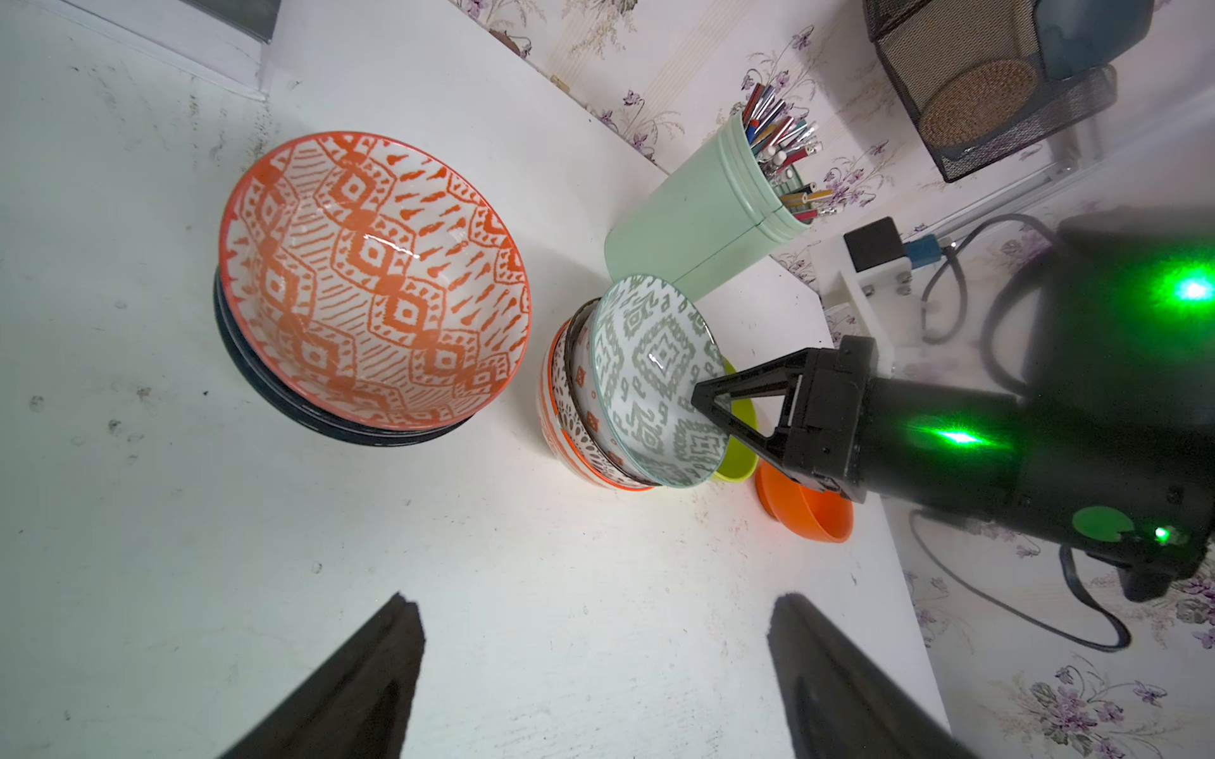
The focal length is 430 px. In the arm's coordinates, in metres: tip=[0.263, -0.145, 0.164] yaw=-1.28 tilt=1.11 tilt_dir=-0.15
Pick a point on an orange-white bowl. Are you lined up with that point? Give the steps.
Orange-white bowl: at (374, 283)
Where the gripper would land if lowered vertically: (382, 612)
Error right in the image ≈ -0.045 m
Error up in the image ≈ 0.135 m
Image right, in the arm's axes = (cos(yaw), sin(yaw)) = (cos(-1.28), sin(-1.28)) = (0.287, -0.958)
Image up, in the arm's axes = (-sin(yaw), cos(yaw)) = (0.958, 0.287)
Move = error right · image right + error up · image up = -0.045 · (0.287, -0.958) + 0.135 · (0.958, 0.287) = (0.116, 0.082) m
New position = tip + move = (0.263, -0.145) + (0.116, 0.082) = (0.379, -0.063) m
Length of the move = √(0.116² + 0.082²) = 0.142 m
Lined up (within 0.02 m)? 0.142 ≥ 0.02, so no
